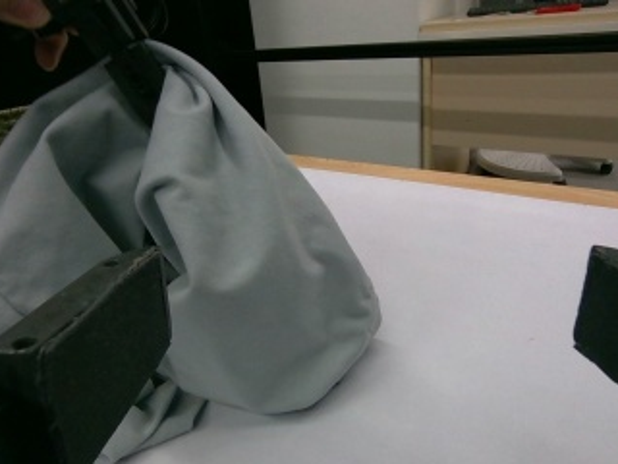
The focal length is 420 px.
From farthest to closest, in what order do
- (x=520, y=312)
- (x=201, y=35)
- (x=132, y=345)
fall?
(x=201, y=35), (x=520, y=312), (x=132, y=345)

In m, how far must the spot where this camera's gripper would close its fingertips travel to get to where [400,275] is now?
0.236

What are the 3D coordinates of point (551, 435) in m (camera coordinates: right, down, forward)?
(0.119, 0.100, 0.199)

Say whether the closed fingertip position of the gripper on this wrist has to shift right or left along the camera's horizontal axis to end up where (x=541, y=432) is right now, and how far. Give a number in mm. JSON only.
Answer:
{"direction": "right", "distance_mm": 101}

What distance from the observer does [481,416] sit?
21.4cm

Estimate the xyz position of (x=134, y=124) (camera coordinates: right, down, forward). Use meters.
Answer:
(-0.091, -0.056, 0.223)

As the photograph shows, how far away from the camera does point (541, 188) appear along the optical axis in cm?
49.4

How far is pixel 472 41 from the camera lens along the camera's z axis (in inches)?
41.83

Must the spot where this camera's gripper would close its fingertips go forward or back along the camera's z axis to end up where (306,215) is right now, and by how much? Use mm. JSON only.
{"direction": "forward", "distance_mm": 119}

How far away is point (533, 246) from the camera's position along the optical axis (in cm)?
34.9

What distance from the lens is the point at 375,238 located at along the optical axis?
0.397 m

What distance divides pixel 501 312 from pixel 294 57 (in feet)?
4.181

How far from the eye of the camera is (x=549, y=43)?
0.951m

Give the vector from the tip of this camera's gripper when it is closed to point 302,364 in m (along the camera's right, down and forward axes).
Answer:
(-0.019, 0.066, 0.118)

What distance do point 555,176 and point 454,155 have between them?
1.393 ft

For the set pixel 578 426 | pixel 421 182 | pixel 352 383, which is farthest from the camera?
pixel 421 182

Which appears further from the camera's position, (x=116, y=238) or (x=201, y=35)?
(x=201, y=35)

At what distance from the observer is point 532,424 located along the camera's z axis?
206 mm

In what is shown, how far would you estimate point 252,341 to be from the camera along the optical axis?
0.702 feet

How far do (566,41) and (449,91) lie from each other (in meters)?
0.563

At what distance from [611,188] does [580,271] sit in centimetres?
178.9

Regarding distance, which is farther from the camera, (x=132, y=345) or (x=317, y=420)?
(x=317, y=420)

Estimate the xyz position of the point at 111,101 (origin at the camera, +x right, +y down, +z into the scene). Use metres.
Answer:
(-0.100, -0.066, 0.218)

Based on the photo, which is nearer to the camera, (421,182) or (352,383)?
(352,383)

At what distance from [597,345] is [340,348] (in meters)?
0.160

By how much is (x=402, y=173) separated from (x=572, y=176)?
5.478ft

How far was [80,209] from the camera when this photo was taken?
8.15 inches
